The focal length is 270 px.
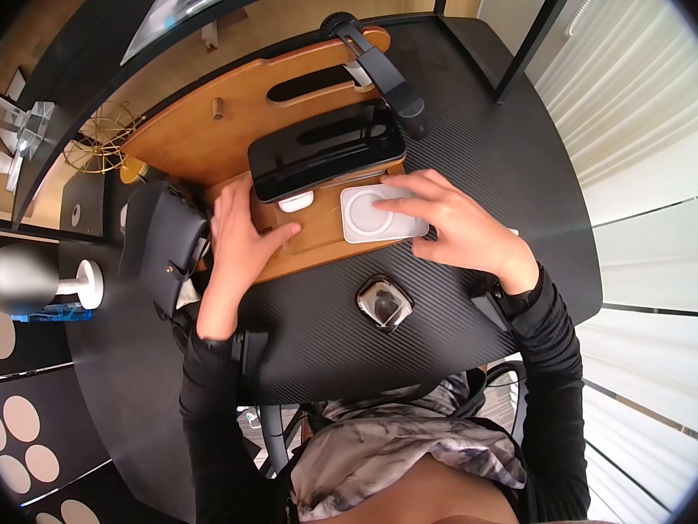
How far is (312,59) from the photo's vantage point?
0.17m

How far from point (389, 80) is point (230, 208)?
0.669ft

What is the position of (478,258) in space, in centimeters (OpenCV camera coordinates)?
(11.7, -0.3, 22.1)

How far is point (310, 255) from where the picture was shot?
1.032ft

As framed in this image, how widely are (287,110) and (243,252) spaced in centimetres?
14.8

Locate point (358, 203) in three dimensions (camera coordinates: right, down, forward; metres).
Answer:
(0.010, -0.065, 0.292)

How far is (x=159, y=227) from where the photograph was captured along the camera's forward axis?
0.25m

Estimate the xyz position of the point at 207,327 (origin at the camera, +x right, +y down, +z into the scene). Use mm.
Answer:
(-150, 69, 249)

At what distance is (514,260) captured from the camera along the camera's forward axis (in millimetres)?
207

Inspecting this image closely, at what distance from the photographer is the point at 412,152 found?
0.32 meters

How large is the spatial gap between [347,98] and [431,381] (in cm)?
41.3

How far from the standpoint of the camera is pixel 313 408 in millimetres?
487

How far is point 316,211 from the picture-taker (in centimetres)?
31.6

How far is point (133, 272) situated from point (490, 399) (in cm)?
134.9

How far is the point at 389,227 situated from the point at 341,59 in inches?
7.08

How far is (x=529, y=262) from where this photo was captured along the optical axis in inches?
8.18

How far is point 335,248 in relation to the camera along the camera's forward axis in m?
0.31
